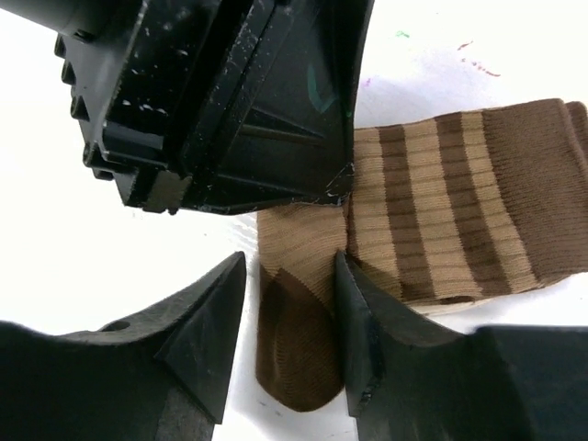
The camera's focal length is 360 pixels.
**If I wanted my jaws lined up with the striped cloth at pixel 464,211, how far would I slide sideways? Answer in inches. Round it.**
Estimate: 3 in to the right.

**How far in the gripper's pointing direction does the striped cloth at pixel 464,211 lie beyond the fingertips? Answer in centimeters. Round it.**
1 cm from the fingertips.

